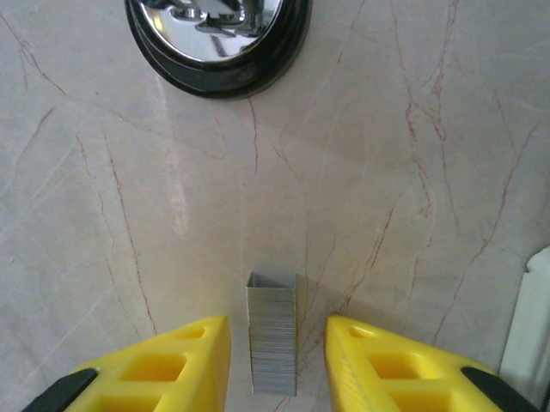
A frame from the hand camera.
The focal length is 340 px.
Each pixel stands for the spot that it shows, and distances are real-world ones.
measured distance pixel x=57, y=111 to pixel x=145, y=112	0.02 m
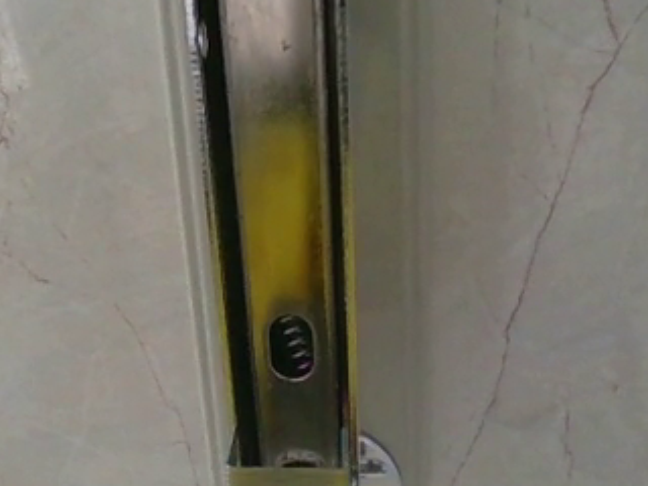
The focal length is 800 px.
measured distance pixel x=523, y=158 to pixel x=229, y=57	0.05 m
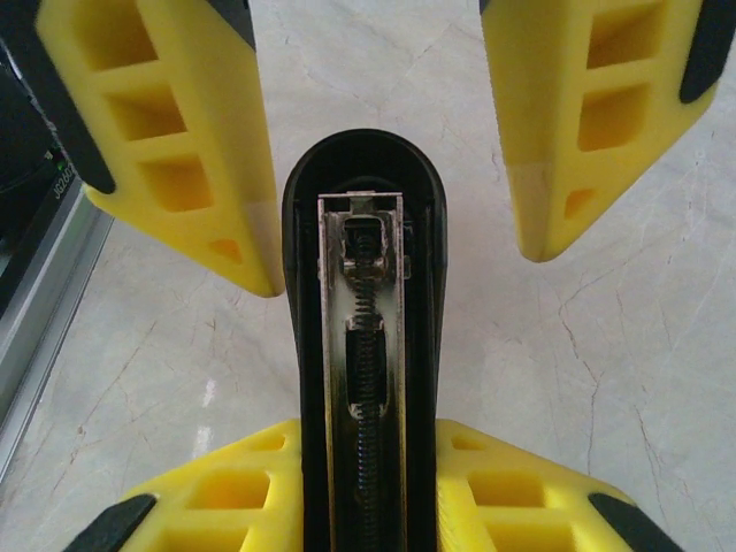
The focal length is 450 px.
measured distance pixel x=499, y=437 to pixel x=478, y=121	0.19 m
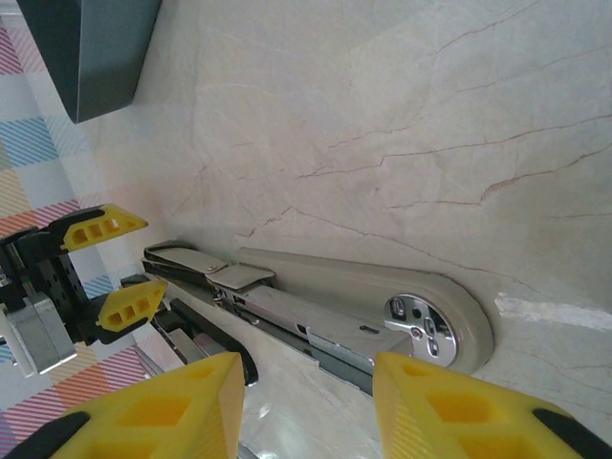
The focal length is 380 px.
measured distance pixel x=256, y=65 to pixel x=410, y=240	0.10 m
